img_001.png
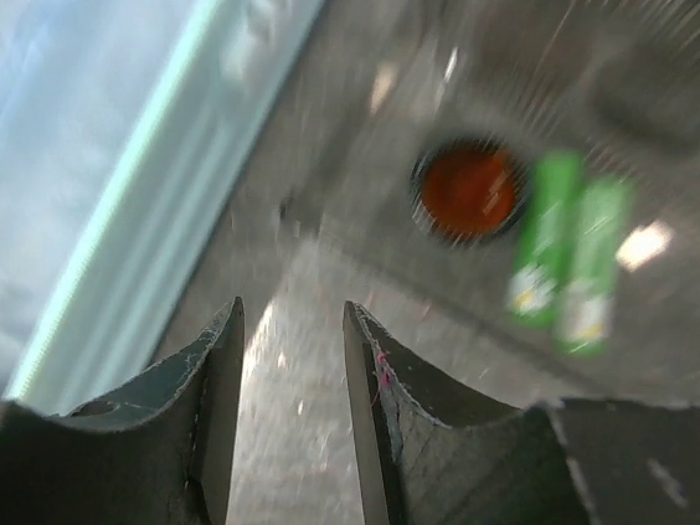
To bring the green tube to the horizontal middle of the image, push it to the left.
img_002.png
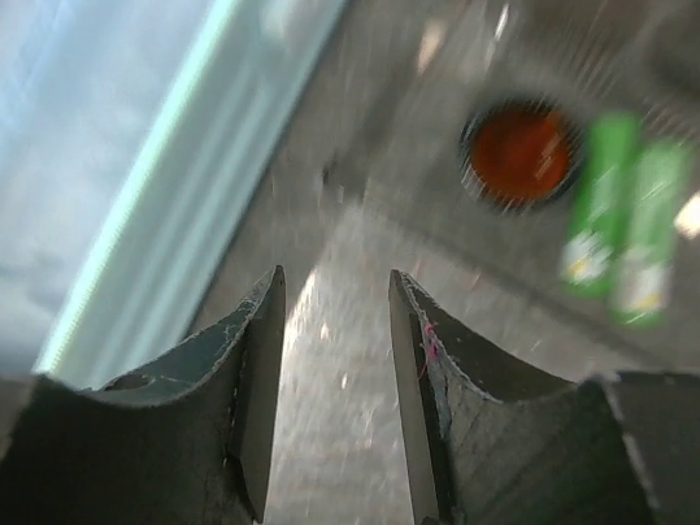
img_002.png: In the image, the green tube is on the right.
